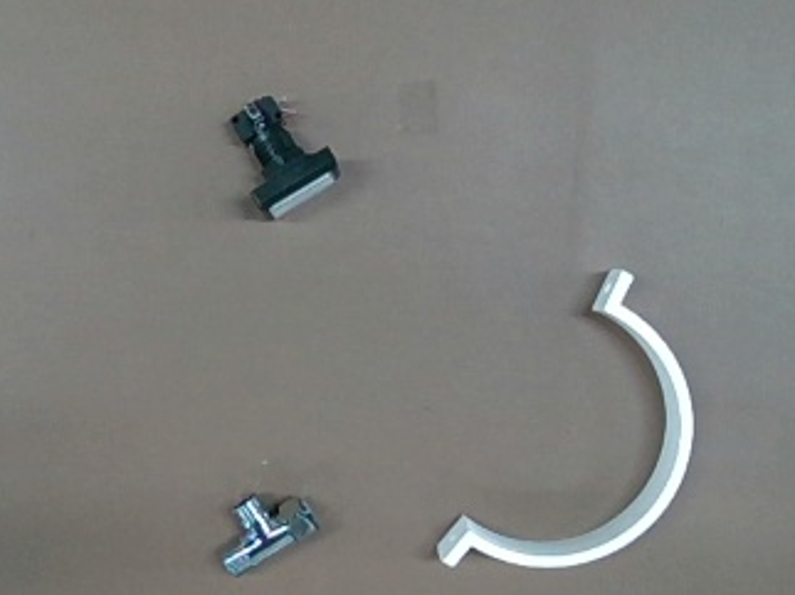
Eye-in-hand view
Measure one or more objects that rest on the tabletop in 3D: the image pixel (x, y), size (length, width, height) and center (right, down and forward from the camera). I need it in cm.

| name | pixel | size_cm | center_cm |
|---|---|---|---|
| black plastic part | [292, 176] | [6.4, 4.5, 3.1] | [-6.9, -7.7, 53.5] |

